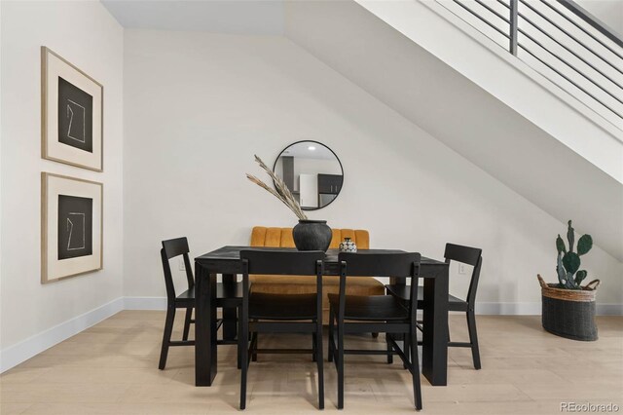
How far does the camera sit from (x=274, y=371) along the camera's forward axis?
212 centimetres

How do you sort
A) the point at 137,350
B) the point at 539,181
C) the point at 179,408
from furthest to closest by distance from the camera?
1. the point at 539,181
2. the point at 137,350
3. the point at 179,408

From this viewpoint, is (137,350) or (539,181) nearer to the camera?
(137,350)

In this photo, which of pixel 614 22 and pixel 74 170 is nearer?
pixel 74 170

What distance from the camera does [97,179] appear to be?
9.99ft

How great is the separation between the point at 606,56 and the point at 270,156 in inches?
146

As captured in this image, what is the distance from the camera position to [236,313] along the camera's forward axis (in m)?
2.54

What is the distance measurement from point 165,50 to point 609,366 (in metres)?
4.75

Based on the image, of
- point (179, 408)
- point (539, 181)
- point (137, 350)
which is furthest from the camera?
point (539, 181)

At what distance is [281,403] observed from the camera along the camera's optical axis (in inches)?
69.8

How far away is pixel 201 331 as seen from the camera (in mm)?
1937

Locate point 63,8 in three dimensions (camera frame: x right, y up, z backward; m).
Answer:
(-1.96, 1.58, -2.59)

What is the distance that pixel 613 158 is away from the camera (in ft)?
8.04

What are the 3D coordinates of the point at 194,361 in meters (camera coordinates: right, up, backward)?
(-0.81, -1.07, -2.26)

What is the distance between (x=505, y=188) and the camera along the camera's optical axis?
3525 mm

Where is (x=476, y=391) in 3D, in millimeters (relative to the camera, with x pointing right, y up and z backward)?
(969, -1078, -1920)

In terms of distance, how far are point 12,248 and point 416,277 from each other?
2527mm

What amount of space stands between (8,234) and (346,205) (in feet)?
9.00

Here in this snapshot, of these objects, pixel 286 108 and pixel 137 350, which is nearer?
pixel 137 350

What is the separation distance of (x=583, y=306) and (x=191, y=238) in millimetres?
3696

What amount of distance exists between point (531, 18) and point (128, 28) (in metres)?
4.26

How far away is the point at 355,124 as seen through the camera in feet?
11.6

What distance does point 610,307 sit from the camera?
3.54m
